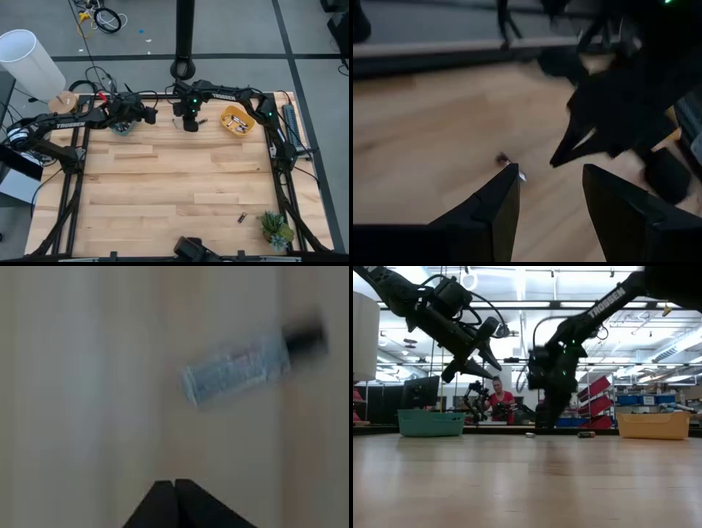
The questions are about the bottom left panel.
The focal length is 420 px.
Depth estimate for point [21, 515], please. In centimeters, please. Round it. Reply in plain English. In this image, the depth of point [21, 515] is roughly 14 cm.
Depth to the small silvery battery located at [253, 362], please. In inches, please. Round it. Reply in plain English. Looking through the camera, the small silvery battery located at [253, 362] is about 5 in away.
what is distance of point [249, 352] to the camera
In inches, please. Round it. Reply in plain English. Seen from the camera, point [249, 352] lies at a depth of 5 in.
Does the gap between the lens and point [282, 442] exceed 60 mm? Yes.
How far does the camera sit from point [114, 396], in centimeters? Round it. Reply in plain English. Along the camera's viewing axis, point [114, 396] is 13 cm out.
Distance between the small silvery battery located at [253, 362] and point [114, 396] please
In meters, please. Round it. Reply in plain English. The distance separating the small silvery battery located at [253, 362] and point [114, 396] is roughly 0.04 m.
